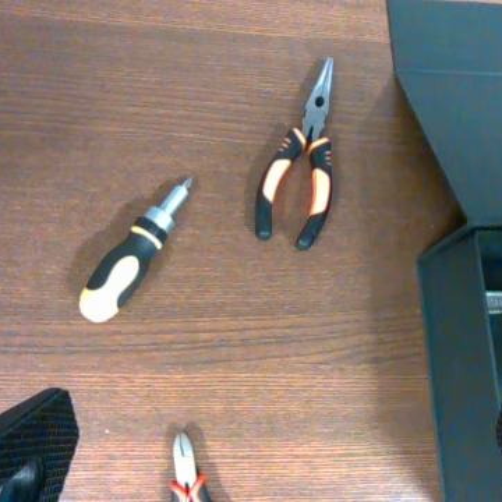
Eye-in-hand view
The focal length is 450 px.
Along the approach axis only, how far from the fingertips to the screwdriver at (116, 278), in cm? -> 18.2 cm
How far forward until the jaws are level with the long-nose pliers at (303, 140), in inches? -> 10.9 in
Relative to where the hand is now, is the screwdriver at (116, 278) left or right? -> left
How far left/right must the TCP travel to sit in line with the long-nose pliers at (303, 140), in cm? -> right 1.1 cm
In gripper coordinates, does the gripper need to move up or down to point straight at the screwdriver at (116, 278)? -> down
